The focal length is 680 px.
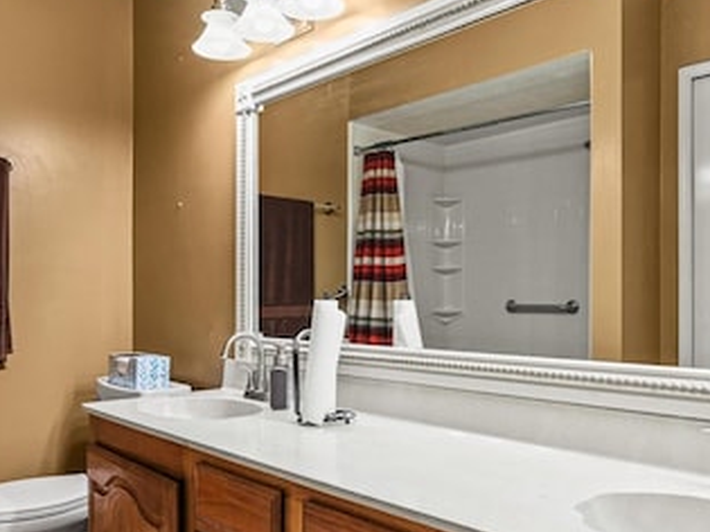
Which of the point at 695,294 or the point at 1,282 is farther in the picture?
the point at 1,282

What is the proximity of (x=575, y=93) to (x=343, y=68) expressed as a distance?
2.52 feet

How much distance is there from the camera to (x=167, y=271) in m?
2.71

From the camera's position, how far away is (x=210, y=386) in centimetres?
244

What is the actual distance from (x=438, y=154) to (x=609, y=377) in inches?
27.5

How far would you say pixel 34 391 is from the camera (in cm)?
264

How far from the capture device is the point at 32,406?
8.63 feet

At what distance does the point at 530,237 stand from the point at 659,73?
40 centimetres

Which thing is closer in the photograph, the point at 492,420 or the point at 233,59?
the point at 492,420

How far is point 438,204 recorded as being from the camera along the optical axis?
5.44ft

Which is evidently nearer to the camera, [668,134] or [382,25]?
[668,134]

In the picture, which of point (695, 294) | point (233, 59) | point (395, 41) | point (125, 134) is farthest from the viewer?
point (125, 134)

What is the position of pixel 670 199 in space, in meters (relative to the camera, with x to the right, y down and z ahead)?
(0.58, -0.12, 1.23)

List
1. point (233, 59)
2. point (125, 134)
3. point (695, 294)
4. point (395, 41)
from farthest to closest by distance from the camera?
point (125, 134) > point (233, 59) > point (395, 41) > point (695, 294)

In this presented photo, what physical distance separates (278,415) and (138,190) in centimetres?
151

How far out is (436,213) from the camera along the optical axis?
1.66m

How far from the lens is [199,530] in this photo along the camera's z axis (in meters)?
1.45

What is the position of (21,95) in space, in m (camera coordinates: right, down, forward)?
(-1.25, -0.63, 2.66)

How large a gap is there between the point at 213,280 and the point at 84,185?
2.54 feet

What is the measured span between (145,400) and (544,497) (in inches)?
56.8

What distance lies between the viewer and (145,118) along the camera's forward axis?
2888 mm

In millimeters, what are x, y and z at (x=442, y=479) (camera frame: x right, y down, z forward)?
(150, 362, 1116)

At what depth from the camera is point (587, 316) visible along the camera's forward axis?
134 centimetres
